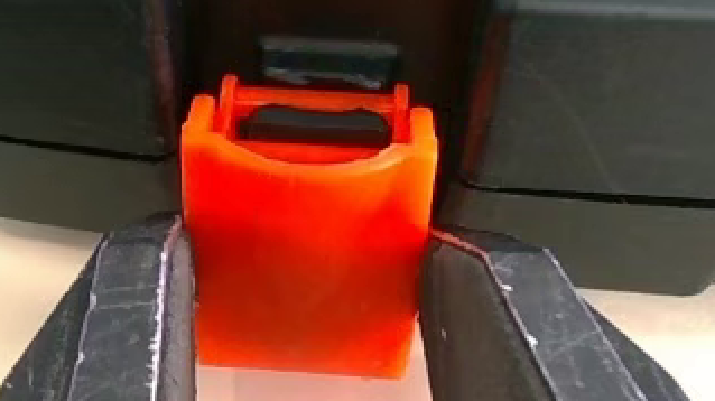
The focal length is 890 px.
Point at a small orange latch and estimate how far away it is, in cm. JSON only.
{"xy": [305, 222], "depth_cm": 10.1}
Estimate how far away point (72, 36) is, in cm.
10.6
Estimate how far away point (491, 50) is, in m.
0.10
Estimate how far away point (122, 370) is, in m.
0.07
